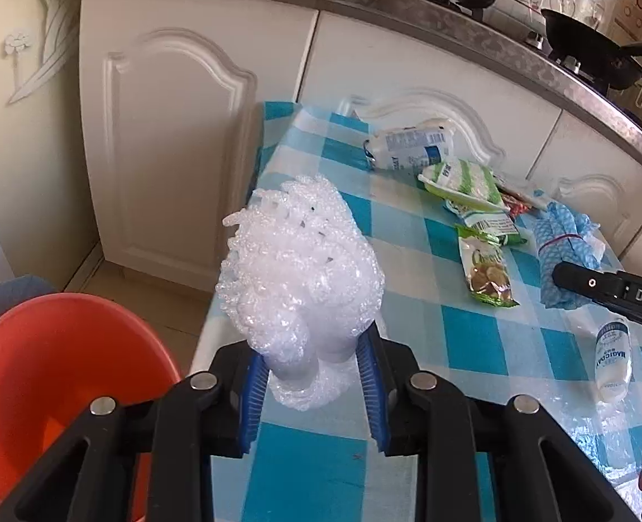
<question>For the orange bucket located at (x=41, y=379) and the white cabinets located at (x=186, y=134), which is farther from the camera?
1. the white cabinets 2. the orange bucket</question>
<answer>1</answer>
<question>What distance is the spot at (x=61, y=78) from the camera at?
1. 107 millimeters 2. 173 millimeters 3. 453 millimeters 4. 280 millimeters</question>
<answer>3</answer>
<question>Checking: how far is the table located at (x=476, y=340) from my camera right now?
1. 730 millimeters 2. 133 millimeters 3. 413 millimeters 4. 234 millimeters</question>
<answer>4</answer>
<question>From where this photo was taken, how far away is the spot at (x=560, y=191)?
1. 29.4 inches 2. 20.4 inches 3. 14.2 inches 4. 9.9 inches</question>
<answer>2</answer>
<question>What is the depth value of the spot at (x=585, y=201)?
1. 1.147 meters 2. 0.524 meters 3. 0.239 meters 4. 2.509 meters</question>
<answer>2</answer>
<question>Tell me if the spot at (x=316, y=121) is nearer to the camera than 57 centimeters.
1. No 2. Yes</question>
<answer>2</answer>
